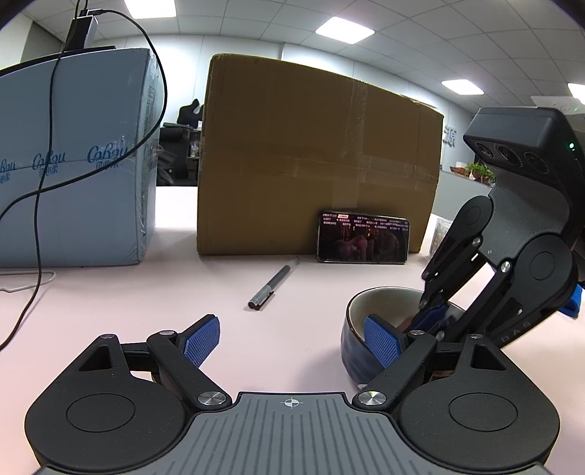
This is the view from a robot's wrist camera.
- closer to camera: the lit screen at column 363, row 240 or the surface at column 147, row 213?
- The surface at column 147, row 213.
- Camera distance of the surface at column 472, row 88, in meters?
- 3.195 meters.
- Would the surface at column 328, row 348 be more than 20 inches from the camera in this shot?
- No.
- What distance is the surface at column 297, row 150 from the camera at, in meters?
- 0.349 meters.
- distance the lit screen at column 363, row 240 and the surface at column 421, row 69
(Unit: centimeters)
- 439.2 centimeters.
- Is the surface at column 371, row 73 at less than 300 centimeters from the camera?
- No.
